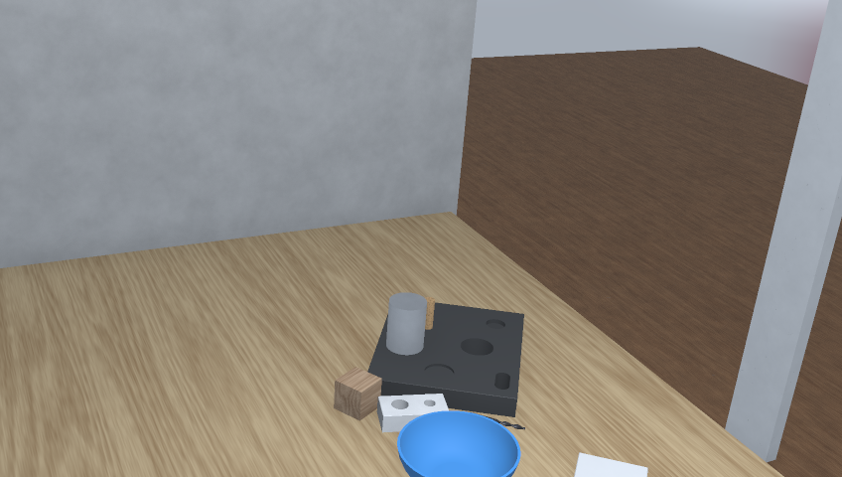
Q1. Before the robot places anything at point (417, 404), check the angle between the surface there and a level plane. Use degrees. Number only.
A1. 0

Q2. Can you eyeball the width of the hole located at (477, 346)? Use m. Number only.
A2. 0.04

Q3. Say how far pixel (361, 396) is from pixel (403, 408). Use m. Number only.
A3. 0.06

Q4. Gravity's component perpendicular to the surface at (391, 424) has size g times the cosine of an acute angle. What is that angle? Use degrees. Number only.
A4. 90

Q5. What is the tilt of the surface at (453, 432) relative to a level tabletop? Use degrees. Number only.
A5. 56

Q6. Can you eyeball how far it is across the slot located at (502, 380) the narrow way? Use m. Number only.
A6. 0.02

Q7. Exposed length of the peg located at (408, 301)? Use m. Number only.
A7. 0.06

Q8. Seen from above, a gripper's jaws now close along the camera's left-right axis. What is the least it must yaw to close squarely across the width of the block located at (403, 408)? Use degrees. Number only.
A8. 77

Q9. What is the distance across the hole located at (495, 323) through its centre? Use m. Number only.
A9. 0.03

